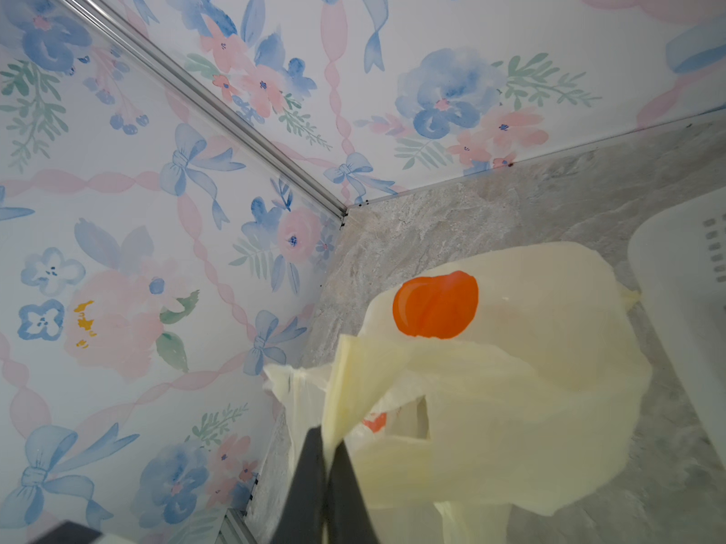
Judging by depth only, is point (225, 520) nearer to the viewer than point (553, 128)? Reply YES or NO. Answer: NO
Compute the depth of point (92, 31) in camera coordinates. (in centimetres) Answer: 47.4 centimeters
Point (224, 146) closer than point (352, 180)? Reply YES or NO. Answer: YES
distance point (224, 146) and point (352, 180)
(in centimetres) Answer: 29.7 centimeters
